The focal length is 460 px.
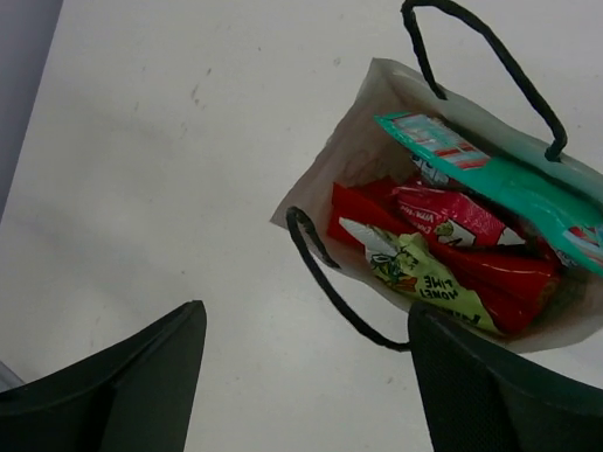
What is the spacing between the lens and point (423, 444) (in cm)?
40.2

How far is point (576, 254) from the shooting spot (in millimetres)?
196

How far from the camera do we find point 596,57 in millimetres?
366

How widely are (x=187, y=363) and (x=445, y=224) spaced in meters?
0.17

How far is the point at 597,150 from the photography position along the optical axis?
360 mm

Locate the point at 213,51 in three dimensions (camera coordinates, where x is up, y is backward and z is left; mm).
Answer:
(203, -546, 103)

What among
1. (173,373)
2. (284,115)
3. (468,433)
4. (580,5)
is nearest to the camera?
(468,433)

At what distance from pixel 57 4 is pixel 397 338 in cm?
71.9

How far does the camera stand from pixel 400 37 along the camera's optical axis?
44.2cm

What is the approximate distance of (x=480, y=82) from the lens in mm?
405

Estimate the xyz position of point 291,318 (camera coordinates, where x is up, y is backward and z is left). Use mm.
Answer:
(-95, -472, 10)

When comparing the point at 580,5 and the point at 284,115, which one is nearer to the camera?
the point at 580,5

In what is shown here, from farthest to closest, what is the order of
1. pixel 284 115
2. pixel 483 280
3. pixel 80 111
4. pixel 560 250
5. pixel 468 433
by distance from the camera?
pixel 80 111
pixel 284 115
pixel 483 280
pixel 560 250
pixel 468 433

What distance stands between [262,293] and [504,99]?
0.976ft

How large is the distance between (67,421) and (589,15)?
45.2 cm

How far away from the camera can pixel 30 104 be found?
0.75m

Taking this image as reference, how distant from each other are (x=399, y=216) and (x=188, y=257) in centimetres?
33.5

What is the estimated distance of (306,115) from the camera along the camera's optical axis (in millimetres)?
482

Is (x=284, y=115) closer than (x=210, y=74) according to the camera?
Yes

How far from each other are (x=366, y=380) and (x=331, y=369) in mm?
37

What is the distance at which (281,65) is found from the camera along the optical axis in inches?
19.71

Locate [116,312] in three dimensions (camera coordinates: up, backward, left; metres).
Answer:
(-0.111, -0.586, 0.237)

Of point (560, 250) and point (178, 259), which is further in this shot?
point (178, 259)
